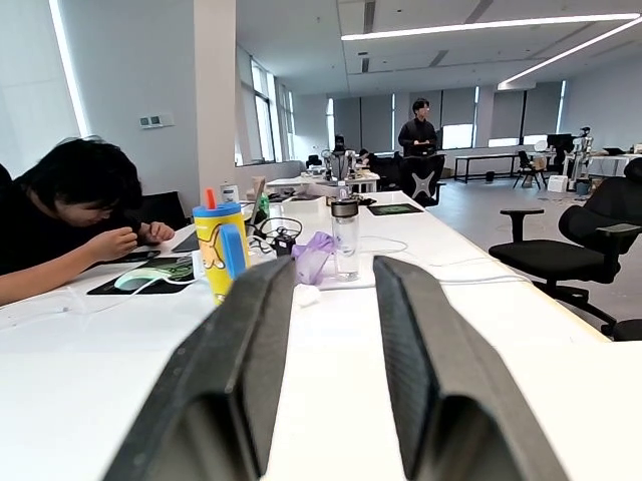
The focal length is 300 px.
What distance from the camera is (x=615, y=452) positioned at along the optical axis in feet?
0.885

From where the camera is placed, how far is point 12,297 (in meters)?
0.718

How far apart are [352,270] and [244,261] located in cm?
27.9

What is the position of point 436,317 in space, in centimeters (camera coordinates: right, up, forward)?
(2.4, -1.3, 6.5)

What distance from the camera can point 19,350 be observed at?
510 millimetres

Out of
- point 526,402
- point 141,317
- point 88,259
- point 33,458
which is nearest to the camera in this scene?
point 526,402

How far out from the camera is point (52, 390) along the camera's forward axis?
0.412 m

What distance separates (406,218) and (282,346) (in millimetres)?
1302

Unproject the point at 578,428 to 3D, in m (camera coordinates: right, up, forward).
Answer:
(0.253, -0.174, 0.300)

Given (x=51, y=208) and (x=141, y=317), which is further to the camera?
(x=51, y=208)

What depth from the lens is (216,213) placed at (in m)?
0.533

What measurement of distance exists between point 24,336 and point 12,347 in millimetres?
40

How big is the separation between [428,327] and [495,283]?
0.673 m

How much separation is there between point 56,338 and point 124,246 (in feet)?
1.273

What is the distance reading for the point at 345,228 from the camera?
682mm

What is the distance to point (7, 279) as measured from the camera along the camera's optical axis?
72.0 centimetres

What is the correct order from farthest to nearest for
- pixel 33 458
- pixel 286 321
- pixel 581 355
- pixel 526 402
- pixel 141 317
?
pixel 141 317
pixel 581 355
pixel 33 458
pixel 286 321
pixel 526 402

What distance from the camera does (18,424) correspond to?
355 mm

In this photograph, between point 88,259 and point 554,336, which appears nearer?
point 554,336

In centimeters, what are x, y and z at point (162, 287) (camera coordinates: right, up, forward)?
(-40.2, -7.9, 75.0)

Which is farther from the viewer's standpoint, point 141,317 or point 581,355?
point 141,317

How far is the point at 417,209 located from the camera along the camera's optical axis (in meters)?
1.499

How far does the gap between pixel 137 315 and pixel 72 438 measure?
1.023ft
